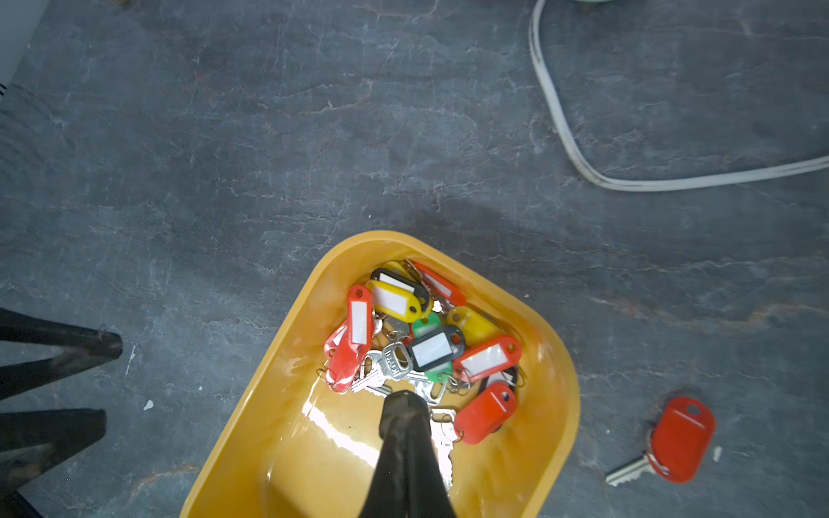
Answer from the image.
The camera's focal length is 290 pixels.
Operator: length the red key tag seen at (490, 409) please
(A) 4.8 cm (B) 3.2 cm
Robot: (A) 4.8 cm
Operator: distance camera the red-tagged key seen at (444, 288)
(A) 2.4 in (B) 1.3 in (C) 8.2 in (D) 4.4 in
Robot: (C) 8.2 in
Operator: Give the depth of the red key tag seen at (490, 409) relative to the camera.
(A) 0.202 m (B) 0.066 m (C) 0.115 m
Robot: (A) 0.202 m
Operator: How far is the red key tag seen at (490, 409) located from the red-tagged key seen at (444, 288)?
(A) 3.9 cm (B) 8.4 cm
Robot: (B) 8.4 cm
